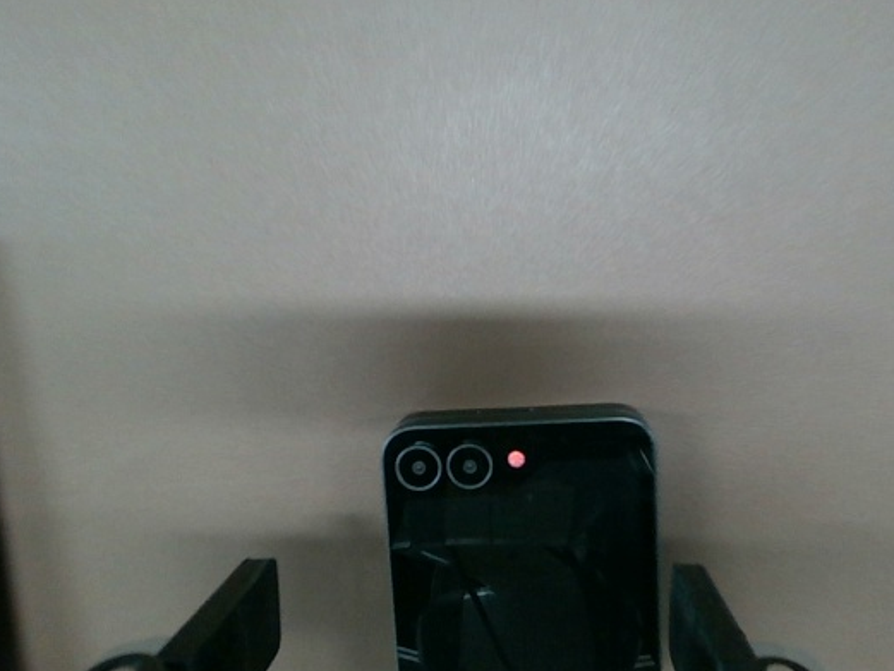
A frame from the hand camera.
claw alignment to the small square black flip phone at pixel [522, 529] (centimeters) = 1.1 to the right, 1.3 up
